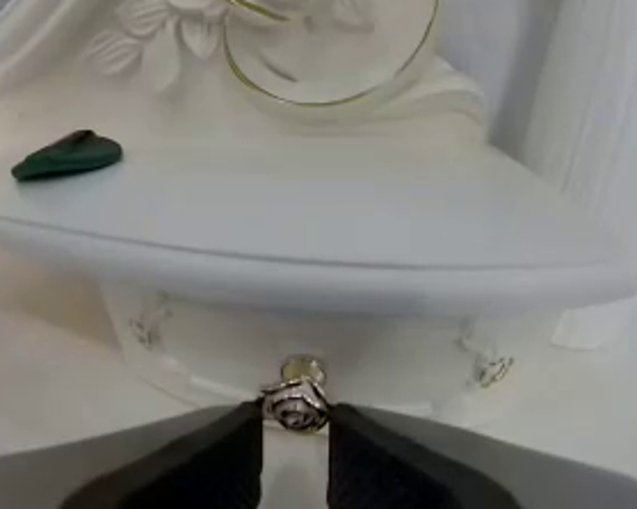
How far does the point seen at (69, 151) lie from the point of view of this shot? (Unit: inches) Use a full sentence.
The point seen at (69, 151) lies at roughly 5.4 inches from the camera.
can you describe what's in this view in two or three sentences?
a pale piece of furniture with a curved top and carved, gold-trimmed decoration fills most of the view. a small dark green object sits on the left of the top. below the top, two black gripper fingers are at a rose-shaped knob.
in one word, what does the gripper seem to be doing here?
grasping
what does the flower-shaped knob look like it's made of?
shiny metal
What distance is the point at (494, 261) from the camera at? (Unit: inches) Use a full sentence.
From where the picture was taken, the point at (494, 261) is about 3.1 inches away.
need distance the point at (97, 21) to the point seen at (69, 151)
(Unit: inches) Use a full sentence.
The Euclidean distance from the point at (97, 21) to the point seen at (69, 151) measures 4.0 inches.
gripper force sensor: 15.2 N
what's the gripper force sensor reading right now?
the gripper force sensor reads 15.2 N.
